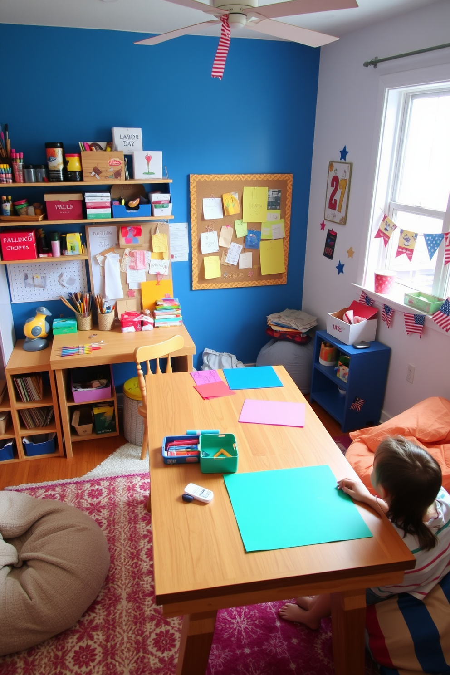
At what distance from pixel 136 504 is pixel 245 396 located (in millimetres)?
975

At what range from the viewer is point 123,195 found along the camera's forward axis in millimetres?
3260

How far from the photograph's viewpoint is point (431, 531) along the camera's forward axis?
1614 mm

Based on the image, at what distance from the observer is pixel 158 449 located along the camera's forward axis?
6.02 feet

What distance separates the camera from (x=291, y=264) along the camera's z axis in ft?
13.0

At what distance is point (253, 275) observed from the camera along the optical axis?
3.85m

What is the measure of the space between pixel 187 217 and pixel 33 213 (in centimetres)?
105

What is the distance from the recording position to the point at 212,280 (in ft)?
12.3

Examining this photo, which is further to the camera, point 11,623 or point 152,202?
point 152,202

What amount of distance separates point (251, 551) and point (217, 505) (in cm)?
21

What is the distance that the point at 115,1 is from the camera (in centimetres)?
245

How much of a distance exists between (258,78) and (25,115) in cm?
157

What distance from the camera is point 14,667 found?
6.14ft

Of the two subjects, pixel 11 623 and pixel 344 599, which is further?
pixel 11 623

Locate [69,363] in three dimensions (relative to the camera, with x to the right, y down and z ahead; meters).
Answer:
(-0.91, 0.15, 2.89)

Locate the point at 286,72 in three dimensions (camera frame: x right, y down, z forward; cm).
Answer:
(43, -186, 345)

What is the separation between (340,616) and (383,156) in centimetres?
250

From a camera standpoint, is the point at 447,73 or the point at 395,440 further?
the point at 447,73

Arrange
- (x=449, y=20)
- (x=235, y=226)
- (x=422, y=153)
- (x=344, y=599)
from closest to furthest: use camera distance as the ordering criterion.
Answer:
1. (x=344, y=599)
2. (x=449, y=20)
3. (x=422, y=153)
4. (x=235, y=226)

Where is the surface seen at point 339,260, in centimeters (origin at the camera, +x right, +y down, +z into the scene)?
(81, -55, 349)

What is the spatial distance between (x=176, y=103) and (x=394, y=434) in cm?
250

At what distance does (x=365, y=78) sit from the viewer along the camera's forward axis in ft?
9.82

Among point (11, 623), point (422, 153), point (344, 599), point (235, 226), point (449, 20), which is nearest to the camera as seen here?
point (344, 599)
